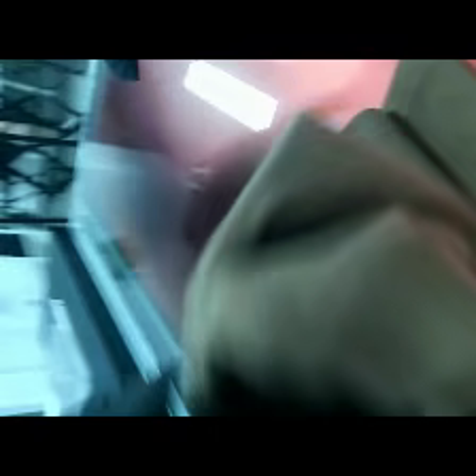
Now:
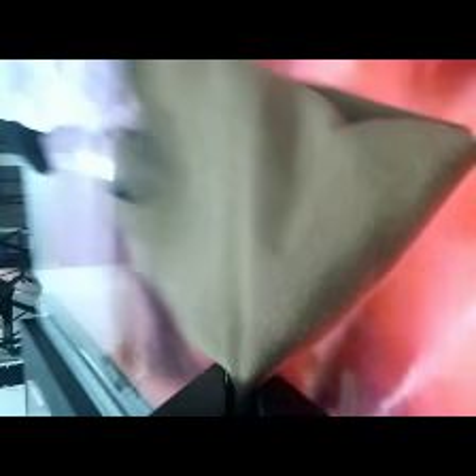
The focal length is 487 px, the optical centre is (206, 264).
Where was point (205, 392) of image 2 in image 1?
on the gripper
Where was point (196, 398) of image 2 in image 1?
on the gripper
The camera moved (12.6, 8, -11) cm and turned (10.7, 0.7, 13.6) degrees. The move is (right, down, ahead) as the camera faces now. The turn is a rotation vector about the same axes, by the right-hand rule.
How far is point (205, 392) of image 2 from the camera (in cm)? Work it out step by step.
In image 1: it moves with the camera, so can't triangulate
Estimated depth ≈ 15.5 cm
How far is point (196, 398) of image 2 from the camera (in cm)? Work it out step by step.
In image 1: it moves with the camera, so can't triangulate
Estimated depth ≈ 14.8 cm
